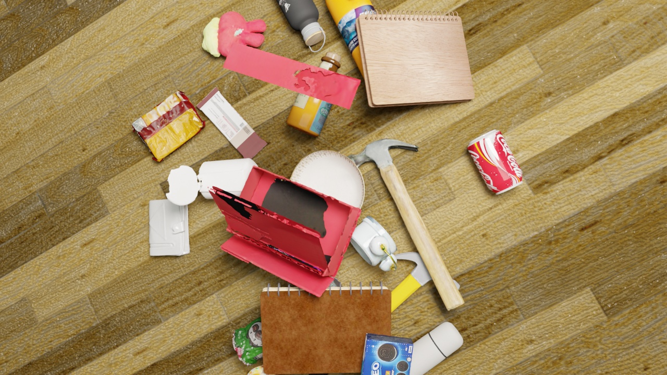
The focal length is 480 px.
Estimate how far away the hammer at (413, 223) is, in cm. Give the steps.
Edges: (365, 148), (464, 302)
Physical size across the line of sight: about 33.2 cm
Size in the image = sqrt((464 - 365)^2 + (302 - 148)^2) = 183 px
Distance from the camera = focal length * physical size / size in the image = 480 * 33.2 / 183 = 87.1 cm
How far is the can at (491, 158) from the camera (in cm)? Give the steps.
Edges: (481, 135), (510, 189)
Physical size across the line of sight: about 10.9 cm
Size in the image = sqrt((510 - 481)^2 + (189 - 135)^2) = 61 px
Distance from the camera = focal length * physical size / size in the image = 480 * 10.9 / 61 = 85.8 cm
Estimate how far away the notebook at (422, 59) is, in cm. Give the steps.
Edges: (361, 59), (468, 59)
Physical size across the line of sight: about 19.1 cm
Size in the image = 468 - 361 = 107 px
Distance from the camera = focal length * physical size / size in the image = 480 * 19.1 / 107 = 85.7 cm
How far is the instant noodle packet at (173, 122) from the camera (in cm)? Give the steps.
Edges: (145, 143), (194, 107)
Physical size across the line of sight: about 12.3 cm
Size in the image = sqrt((194 - 145)^2 + (143 - 107)^2) = 61 px
Distance from the camera = focal length * physical size / size in the image = 480 * 12.3 / 61 = 96.8 cm
